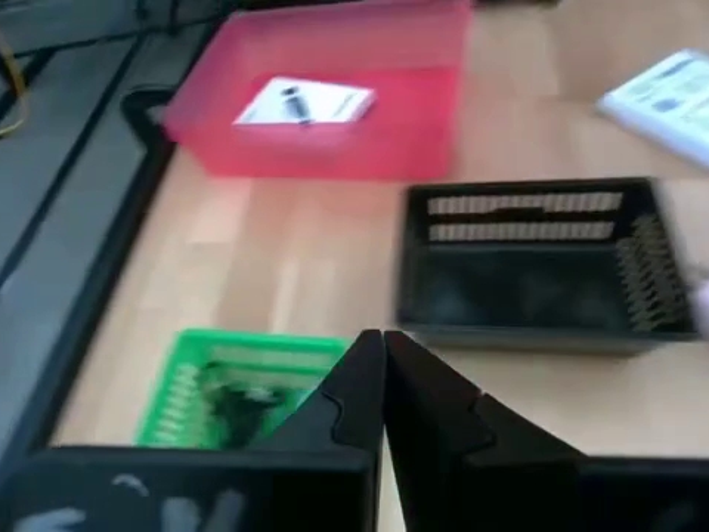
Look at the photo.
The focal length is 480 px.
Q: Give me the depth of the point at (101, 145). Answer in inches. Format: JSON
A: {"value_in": 79.9}
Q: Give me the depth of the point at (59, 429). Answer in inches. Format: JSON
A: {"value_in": 12.8}
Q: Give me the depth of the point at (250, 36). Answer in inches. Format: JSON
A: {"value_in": 20.3}
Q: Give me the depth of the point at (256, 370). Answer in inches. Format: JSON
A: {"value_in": 11.7}
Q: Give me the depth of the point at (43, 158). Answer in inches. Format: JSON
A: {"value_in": 80.5}
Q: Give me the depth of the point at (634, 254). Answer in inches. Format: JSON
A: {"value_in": 12.3}
